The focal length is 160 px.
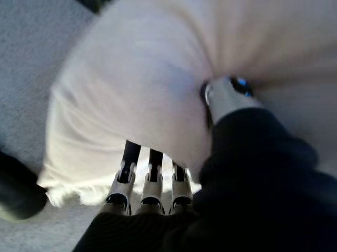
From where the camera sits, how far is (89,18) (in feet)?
1.268

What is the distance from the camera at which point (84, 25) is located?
1.237 ft

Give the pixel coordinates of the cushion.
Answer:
(137, 90)
